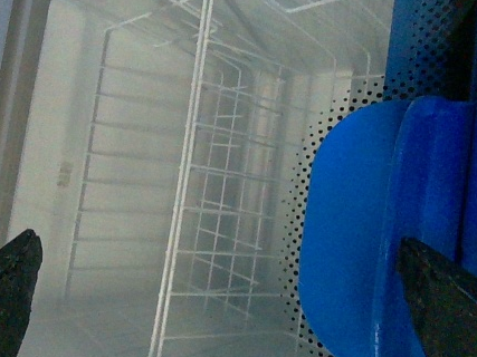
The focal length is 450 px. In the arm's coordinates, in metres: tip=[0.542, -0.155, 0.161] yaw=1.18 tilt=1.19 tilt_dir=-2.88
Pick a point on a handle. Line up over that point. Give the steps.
Handle: pixel (368, 260)
Going straight down, the gripper lands at: (323, 258)
Offset right in the image: about 0.013 m
Offset up in the image: about -0.001 m
Image right, in the arm's axes = (cos(yaw), sin(yaw)) = (cos(1.18), sin(1.18)) = (0.381, 0.925)
Image up, in the arm's axes = (-sin(yaw), cos(yaw)) = (-0.925, 0.381)
Move = offset right * image right + offset up * image up = 0.013 * (0.381, 0.925) + (-0.001) * (-0.925, 0.381) = (0.006, 0.012) m
Goal = tip + move = (0.542, -0.155) + (0.006, 0.012) = (0.548, -0.143) m
Distance to move = sqrt(0.006^2 + 0.012^2) = 0.013 m
Lined up already (within 0.02 m)? 0.013 < 0.02, so yes
